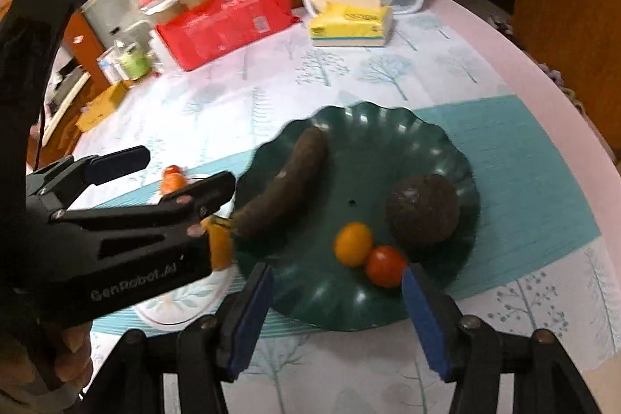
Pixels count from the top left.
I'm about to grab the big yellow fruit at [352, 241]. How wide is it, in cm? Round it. 3cm.
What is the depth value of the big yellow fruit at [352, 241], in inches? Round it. 8in.
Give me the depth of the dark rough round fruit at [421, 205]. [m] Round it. 0.20m.
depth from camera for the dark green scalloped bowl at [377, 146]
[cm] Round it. 29cm.
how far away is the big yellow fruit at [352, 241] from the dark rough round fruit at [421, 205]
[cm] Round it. 6cm.
